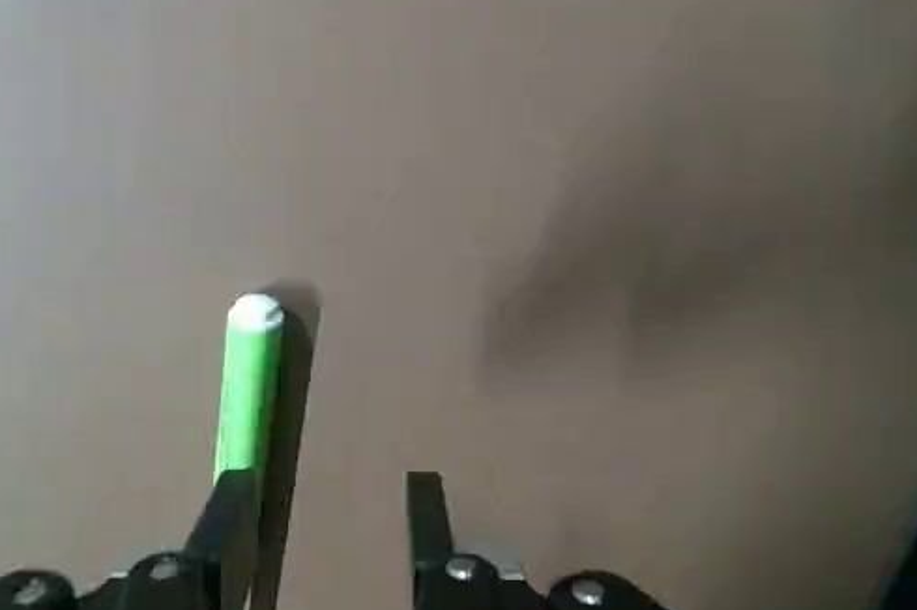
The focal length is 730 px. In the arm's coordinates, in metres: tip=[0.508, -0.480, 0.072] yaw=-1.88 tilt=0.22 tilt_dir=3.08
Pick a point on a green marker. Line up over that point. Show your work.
Green marker: pixel (249, 399)
Going straight down, the gripper lands at: (332, 362)
Offset right in the picture ≈ -0.023 m
Offset up in the picture ≈ -0.005 m
Picture right, in the arm's axes = (cos(yaw), sin(yaw)) = (cos(-1.88), sin(-1.88)) = (-0.304, -0.953)
Picture up, in the arm's axes = (-sin(yaw), cos(yaw)) = (0.953, -0.304)
Move = offset right × picture right + offset up × picture up = -0.023 × (-0.304, -0.953) + (-0.005) × (0.953, -0.304) = (0.002, 0.023) m
Goal = tip + move = (0.508, -0.480) + (0.002, 0.023) = (0.510, -0.457) m
Length of the move = √(0.002² + 0.023²) = 0.023 m
Already lined up (within 0.02 m)? 0.023 ≥ 0.02, so no
